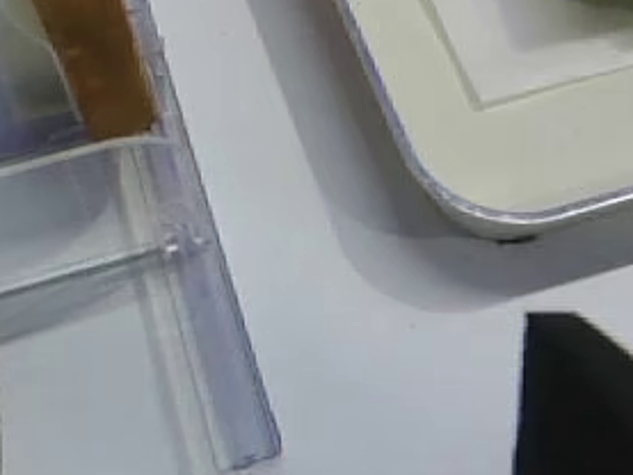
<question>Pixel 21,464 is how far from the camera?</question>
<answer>About 28.4 cm</answer>
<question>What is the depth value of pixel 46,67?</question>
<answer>About 30.1 cm</answer>
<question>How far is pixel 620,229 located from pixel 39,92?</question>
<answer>About 16.6 cm</answer>
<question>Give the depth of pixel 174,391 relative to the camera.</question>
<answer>About 29.3 cm</answer>
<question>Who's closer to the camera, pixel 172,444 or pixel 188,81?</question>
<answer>Pixel 172,444</answer>
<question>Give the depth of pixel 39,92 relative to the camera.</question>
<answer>About 31.3 cm</answer>
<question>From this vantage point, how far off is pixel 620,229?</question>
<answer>About 31.4 cm</answer>
